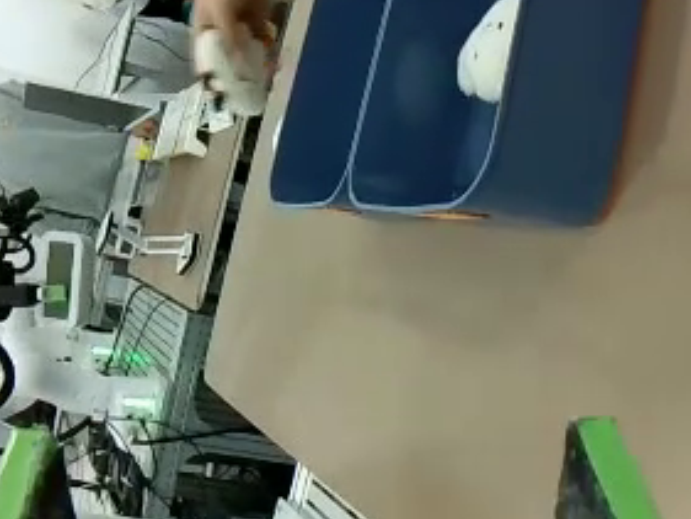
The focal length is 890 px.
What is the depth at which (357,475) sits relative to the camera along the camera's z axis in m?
0.747

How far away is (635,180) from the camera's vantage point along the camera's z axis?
505 mm

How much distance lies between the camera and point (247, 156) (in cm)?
213.7

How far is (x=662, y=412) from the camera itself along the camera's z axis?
0.445 m

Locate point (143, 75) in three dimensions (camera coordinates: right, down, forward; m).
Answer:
(-1.158, -1.041, 4.947)

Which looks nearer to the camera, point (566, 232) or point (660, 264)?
point (660, 264)

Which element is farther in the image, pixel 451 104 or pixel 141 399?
pixel 141 399

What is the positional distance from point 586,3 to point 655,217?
13.1cm

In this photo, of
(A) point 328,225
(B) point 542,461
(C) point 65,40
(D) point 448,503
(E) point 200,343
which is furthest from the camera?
(C) point 65,40

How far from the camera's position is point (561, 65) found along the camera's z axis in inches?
19.28

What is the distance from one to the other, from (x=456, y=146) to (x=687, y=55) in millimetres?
233

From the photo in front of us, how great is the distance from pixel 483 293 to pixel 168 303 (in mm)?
1841

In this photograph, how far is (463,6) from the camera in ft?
2.217

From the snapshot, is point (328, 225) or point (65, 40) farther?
point (65, 40)

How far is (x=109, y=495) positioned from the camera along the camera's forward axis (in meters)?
2.540

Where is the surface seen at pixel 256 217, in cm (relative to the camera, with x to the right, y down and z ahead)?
(-11.8, -5.5, 119.0)

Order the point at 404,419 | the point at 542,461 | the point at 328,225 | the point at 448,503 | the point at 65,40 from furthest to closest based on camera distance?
the point at 65,40, the point at 328,225, the point at 404,419, the point at 448,503, the point at 542,461

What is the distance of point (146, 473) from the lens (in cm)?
216.9

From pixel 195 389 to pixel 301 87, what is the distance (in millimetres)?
1495

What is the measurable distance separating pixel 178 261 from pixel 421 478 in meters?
1.728

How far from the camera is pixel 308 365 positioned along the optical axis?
2.963ft

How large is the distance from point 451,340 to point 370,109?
0.594ft

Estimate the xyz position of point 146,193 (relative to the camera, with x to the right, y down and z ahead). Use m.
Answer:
(-0.697, -0.227, 3.072)
